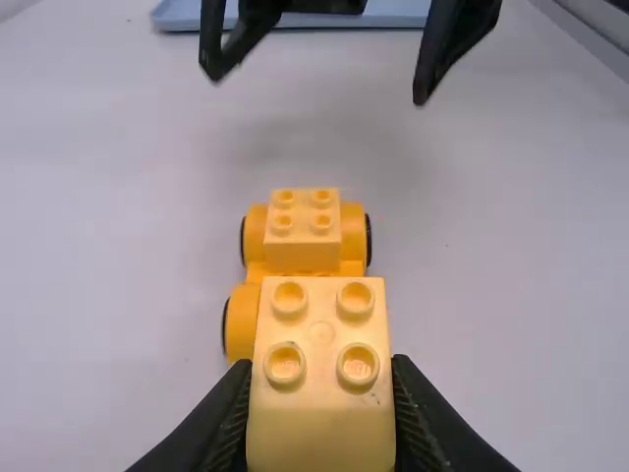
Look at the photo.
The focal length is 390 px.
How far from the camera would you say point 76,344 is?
It's about 0.168 m away.
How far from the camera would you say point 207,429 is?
It's about 0.061 m away.
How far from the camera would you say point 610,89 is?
It's about 0.324 m away.
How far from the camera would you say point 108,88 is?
It's about 0.341 m away.
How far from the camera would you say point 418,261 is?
It's about 0.199 m away.
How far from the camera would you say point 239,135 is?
It's about 0.284 m away.
